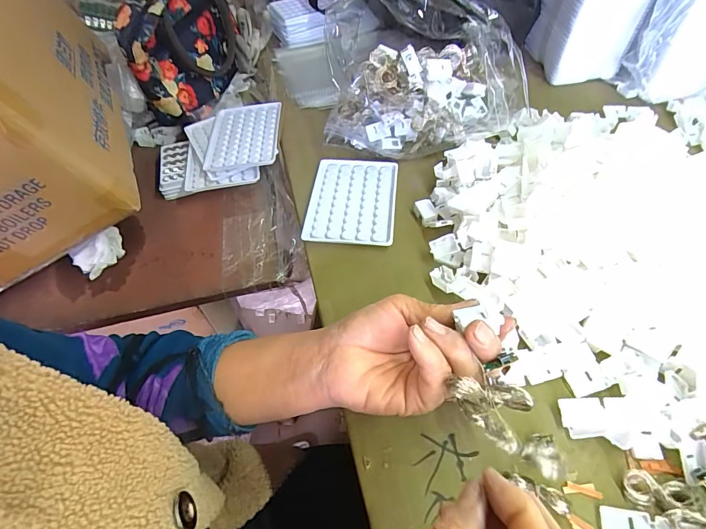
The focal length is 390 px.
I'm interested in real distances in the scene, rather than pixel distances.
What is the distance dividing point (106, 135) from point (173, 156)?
12.2 centimetres

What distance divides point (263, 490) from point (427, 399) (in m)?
0.264

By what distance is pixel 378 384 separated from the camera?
0.257 meters

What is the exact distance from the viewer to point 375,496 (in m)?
0.280

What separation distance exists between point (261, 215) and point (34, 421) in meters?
0.324

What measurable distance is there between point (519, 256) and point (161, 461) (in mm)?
315

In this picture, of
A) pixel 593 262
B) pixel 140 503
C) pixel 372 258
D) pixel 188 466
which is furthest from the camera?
pixel 372 258

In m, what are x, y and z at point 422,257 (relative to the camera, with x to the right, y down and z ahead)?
(0.068, -0.007, 0.386)

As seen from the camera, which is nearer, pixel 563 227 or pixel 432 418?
pixel 432 418

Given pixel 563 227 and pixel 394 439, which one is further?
pixel 563 227

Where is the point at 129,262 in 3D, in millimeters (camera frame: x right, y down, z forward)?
(-262, -3, 462)

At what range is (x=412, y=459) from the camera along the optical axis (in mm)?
290

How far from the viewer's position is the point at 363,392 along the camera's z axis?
25.7 centimetres

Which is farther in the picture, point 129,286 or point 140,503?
point 129,286

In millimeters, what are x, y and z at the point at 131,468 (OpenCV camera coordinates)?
(-133, 122, 242)

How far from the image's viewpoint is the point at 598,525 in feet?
0.862

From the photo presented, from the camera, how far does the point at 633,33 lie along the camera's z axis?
1.655ft

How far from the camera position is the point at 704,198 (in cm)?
39.5

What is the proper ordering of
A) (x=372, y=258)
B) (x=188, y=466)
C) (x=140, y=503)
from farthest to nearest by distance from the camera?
1. (x=372, y=258)
2. (x=188, y=466)
3. (x=140, y=503)

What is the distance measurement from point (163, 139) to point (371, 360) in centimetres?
51.5

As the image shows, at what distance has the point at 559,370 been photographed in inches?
12.30

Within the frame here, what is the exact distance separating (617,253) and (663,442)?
0.142 metres

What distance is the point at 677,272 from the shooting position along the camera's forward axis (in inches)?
12.90
